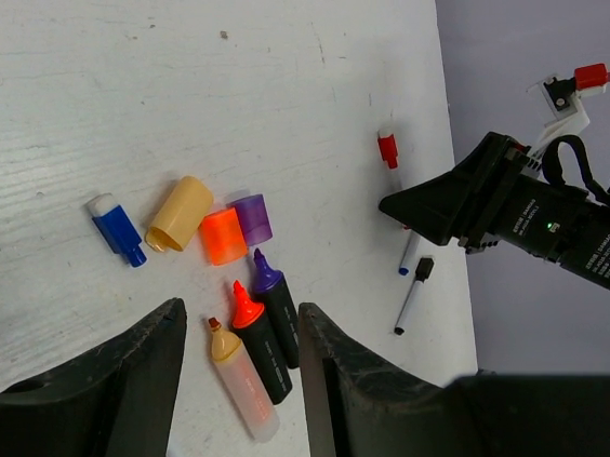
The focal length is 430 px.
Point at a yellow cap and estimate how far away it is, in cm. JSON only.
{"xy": [188, 204], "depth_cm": 23.8}
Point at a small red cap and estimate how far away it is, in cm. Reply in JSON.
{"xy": [387, 143], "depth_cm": 41.9}
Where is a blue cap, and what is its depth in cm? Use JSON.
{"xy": [114, 224], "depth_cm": 21.3}
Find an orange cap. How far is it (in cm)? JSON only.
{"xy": [222, 234], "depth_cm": 26.2}
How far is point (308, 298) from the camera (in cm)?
34.7
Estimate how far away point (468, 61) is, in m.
0.557
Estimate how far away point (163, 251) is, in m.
0.246
